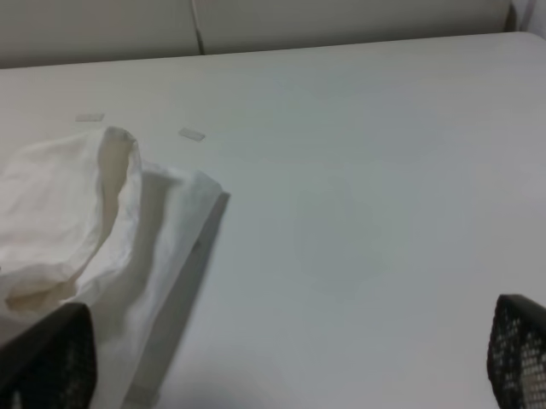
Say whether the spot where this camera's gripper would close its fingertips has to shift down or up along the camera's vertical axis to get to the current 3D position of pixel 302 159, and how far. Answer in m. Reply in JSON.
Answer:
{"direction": "up", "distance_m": 0.078}

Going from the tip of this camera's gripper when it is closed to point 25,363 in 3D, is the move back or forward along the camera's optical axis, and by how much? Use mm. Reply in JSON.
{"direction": "back", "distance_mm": 30}

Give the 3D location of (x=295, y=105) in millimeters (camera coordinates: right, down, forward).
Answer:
(26, -111, 553)

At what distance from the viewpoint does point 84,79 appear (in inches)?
24.39

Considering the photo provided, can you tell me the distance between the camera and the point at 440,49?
60.0cm

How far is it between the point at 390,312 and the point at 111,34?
1.607 ft

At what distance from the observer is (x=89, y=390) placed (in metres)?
0.115

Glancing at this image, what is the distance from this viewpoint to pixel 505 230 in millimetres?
417

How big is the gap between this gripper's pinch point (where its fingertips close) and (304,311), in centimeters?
26.8

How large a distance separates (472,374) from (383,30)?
454mm

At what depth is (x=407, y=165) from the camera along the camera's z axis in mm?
476

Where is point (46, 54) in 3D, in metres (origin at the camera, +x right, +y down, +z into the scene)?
(-0.288, -0.198, 0.665)

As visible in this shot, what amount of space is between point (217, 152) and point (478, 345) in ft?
0.955

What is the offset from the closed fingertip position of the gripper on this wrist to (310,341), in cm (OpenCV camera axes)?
(2.4, 6.4, 24.7)

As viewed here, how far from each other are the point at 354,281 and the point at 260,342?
86mm

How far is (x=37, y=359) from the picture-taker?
9.2 cm

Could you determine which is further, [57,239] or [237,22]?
[237,22]

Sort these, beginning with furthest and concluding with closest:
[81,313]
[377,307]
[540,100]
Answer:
[540,100], [377,307], [81,313]

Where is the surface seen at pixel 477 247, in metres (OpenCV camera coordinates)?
(0.162, 0.031, 0.408)

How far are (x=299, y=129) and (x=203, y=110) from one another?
0.111 metres

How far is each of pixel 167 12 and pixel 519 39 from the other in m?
0.414

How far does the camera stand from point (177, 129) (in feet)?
1.777

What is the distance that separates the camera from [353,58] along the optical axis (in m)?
0.604

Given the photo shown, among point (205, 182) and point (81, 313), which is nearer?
point (81, 313)

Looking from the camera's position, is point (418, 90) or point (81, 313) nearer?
point (81, 313)

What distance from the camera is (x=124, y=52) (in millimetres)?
665

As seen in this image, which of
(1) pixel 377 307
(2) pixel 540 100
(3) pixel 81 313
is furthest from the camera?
(2) pixel 540 100
